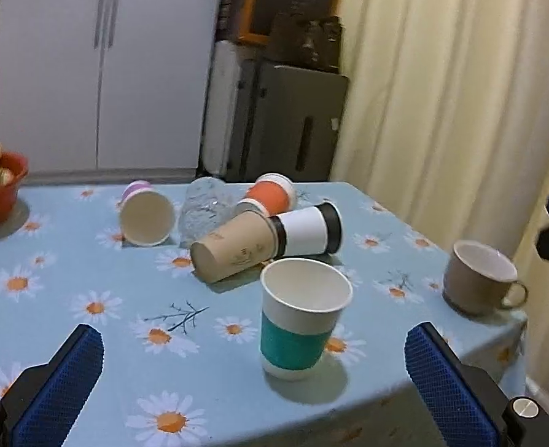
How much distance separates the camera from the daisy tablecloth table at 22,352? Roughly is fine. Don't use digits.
Two hundred seventy-one millimetres.
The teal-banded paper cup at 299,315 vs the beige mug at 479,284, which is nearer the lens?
The teal-banded paper cup.
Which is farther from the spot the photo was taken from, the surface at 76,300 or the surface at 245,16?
The surface at 245,16.
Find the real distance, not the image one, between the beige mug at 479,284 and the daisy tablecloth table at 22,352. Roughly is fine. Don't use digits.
Five hundred eight millimetres.
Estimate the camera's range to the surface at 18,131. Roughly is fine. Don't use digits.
One thousand three hundred seventy-eight millimetres.
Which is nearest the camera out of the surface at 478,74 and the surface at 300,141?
The surface at 478,74.
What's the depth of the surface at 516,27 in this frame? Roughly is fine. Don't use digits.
Seven hundred eighty-eight millimetres.
